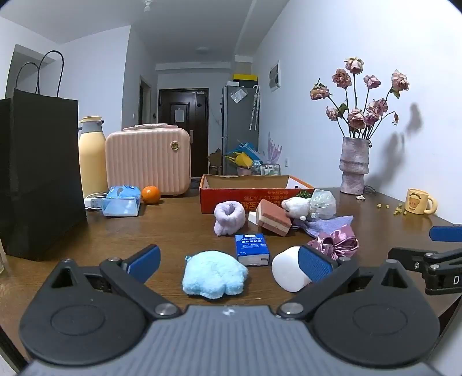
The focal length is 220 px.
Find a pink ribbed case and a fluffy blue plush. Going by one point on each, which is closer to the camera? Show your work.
Pink ribbed case: at (147, 160), depth: about 68.7 cm
Fluffy blue plush: at (214, 275), depth: about 26.9 cm
Depths: 26.9 < 68.7
Closer to the camera: fluffy blue plush
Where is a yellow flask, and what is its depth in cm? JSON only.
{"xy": [91, 156], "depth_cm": 65.5}
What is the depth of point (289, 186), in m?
0.79
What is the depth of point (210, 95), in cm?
464.2
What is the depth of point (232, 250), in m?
0.40
